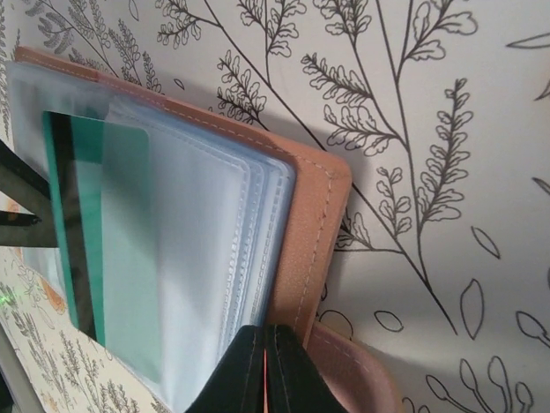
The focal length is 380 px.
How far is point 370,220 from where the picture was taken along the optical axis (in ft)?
0.259

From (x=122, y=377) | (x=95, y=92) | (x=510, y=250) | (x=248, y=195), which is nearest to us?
(x=510, y=250)

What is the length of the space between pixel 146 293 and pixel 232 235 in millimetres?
47

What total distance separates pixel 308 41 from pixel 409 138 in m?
0.029

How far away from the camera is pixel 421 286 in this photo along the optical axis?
0.247 ft

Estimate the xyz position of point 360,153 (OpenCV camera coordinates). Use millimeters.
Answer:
(17, -11, 77)

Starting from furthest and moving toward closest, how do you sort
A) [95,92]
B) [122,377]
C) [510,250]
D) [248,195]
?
[122,377]
[95,92]
[248,195]
[510,250]

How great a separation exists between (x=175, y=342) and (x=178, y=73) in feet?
0.264

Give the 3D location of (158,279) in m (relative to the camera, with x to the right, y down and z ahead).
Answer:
(-0.036, 0.022, 0.114)

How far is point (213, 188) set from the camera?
0.091m

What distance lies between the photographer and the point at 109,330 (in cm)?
13.8

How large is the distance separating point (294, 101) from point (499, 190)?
4.4 centimetres

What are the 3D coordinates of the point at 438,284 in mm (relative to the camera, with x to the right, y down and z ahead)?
(31, 15, 73)

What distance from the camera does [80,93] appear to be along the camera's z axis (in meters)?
0.119

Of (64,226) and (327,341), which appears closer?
(327,341)

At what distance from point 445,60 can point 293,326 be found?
65 millimetres

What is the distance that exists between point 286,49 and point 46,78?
0.099 m

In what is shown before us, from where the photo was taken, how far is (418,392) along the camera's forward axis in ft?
0.263

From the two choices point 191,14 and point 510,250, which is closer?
point 510,250

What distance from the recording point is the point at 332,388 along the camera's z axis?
0.091 meters

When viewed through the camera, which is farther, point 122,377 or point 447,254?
point 122,377

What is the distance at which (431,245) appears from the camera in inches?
2.86

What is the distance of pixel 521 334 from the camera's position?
0.066 metres
